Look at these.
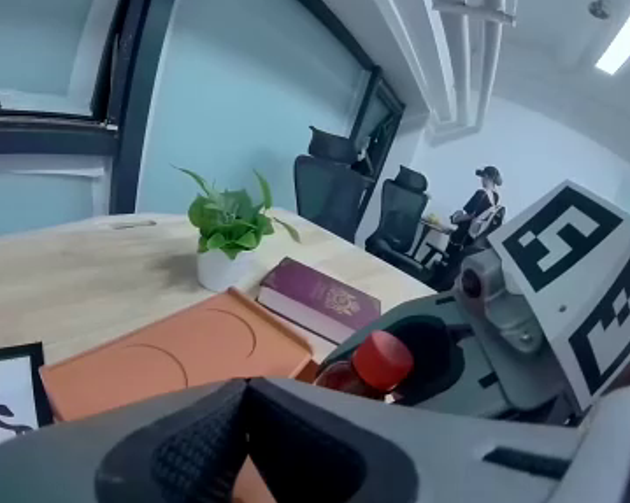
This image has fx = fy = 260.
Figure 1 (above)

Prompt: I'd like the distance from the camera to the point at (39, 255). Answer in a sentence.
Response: Seen from the camera, the point at (39, 255) lies at a depth of 29.5cm.

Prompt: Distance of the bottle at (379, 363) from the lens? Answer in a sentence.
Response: The distance between the lens and the bottle at (379, 363) is 14.1cm.

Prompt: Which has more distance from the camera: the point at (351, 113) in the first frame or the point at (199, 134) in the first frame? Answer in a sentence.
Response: Between the point at (199, 134) in the first frame and the point at (351, 113) in the first frame, the object deeper in the scene is the point at (351, 113) in the first frame.

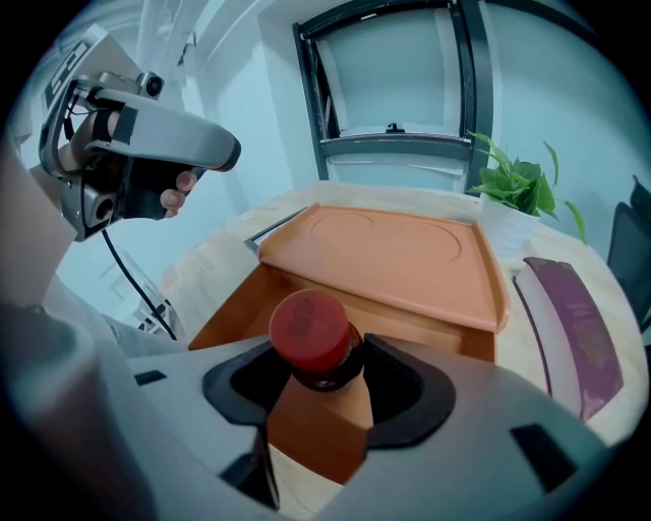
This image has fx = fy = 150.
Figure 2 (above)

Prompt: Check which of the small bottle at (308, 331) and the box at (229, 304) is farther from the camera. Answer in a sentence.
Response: When the small bottle at (308, 331) and the box at (229, 304) are compared by camera distance, the farther is the box.

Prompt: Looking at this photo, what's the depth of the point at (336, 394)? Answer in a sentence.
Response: In this image, the depth of the point at (336, 394) is roughly 11.3cm.

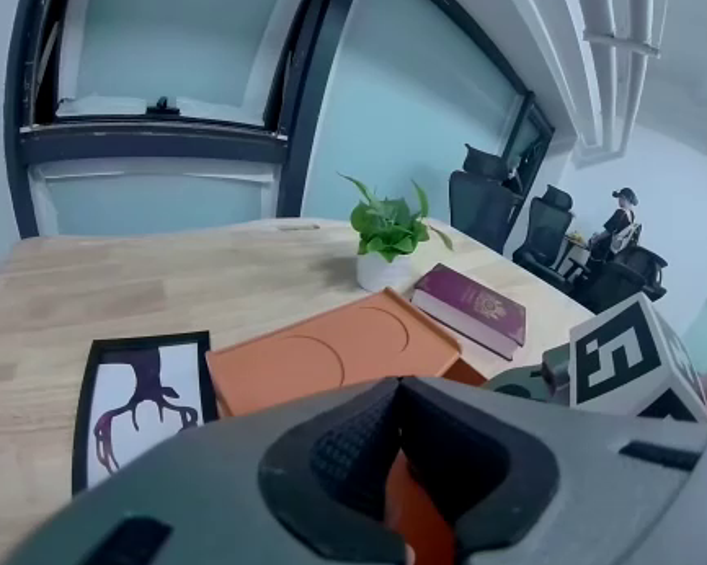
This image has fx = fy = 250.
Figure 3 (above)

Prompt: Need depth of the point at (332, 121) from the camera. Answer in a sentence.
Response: The camera is separated from the point at (332, 121) by 89.2cm.

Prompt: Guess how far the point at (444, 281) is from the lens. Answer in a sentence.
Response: The z-distance from the camera to the point at (444, 281) is 47.8cm.

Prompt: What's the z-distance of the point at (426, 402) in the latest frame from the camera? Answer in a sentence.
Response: Relative to the camera, the point at (426, 402) in the latest frame sits at a depth of 9.0cm.

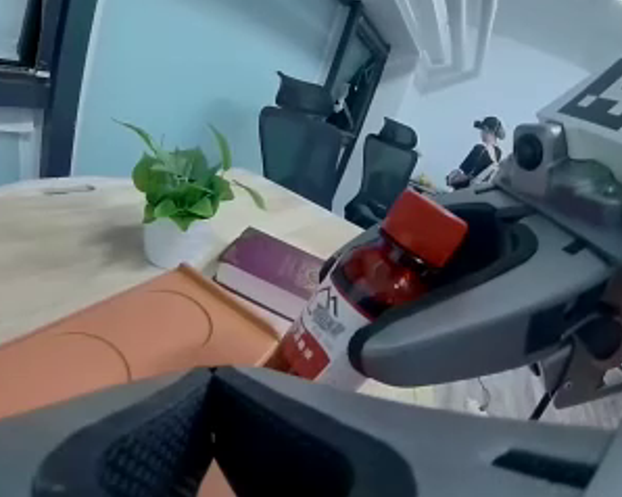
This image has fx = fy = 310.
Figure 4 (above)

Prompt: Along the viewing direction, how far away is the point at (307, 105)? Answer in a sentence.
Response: From where the picture was taken, the point at (307, 105) is about 135.5cm away.

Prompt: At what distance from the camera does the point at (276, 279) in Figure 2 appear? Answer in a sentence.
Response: The point at (276, 279) in Figure 2 sits 20.2cm from the camera.

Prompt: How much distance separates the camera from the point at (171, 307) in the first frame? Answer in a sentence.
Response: In camera coordinates, the point at (171, 307) in the first frame has a depth of 35.4cm.

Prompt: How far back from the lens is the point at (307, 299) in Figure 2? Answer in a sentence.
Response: Looking through the camera, the point at (307, 299) in Figure 2 is about 7.6cm away.

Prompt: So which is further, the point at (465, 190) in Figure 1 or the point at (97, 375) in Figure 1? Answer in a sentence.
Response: Between the point at (465, 190) in Figure 1 and the point at (97, 375) in Figure 1, the object deeper in the scene is the point at (465, 190) in Figure 1.

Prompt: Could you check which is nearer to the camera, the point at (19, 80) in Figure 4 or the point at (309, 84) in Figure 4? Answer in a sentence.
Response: Measured from the camera, the closer of the point at (19, 80) in Figure 4 and the point at (309, 84) in Figure 4 is the point at (19, 80) in Figure 4.

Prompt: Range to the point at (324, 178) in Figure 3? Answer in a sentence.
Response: Looking through the camera, the point at (324, 178) in Figure 3 is about 103.0cm away.

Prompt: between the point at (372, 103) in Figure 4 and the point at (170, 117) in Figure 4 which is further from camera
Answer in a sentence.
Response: Checking the point at (372, 103) in Figure 4 against the point at (170, 117) in Figure 4, the farther from the camera turns out to be the point at (372, 103) in Figure 4.

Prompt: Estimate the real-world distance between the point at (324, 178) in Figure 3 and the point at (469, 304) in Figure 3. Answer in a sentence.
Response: The real-world distance between the point at (324, 178) in Figure 3 and the point at (469, 304) in Figure 3 is approximately 85.6cm.

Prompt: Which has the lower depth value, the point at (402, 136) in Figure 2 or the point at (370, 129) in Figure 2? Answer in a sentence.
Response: Between the point at (370, 129) in Figure 2 and the point at (402, 136) in Figure 2, the nearer to the camera turns out to be the point at (402, 136) in Figure 2.

